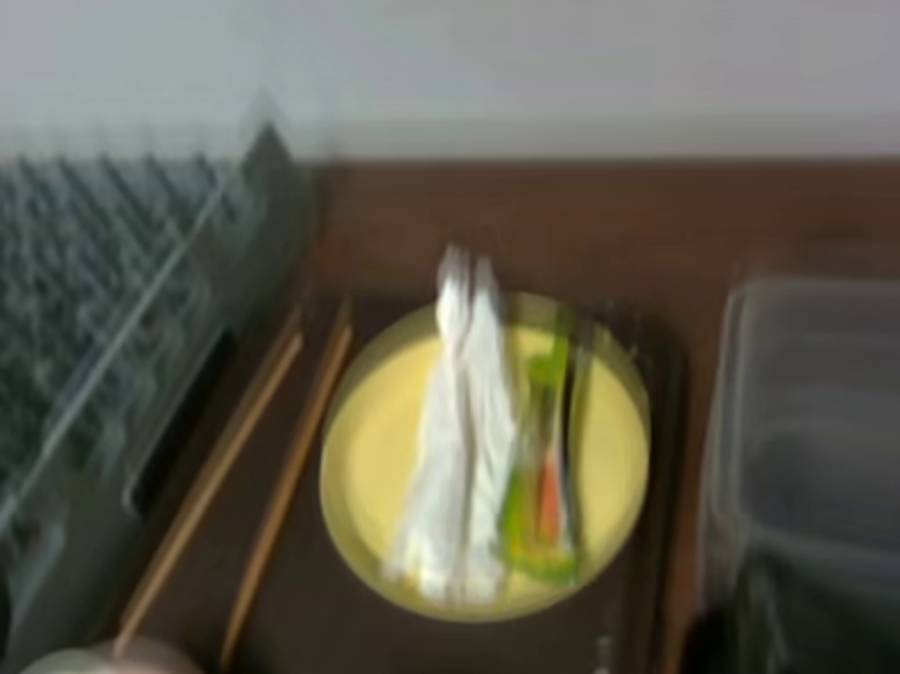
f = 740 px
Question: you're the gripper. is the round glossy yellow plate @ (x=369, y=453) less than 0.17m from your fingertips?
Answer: no

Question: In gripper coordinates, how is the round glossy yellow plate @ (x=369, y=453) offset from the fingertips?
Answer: 0.004m to the right, then 0.182m down, then 0.313m forward

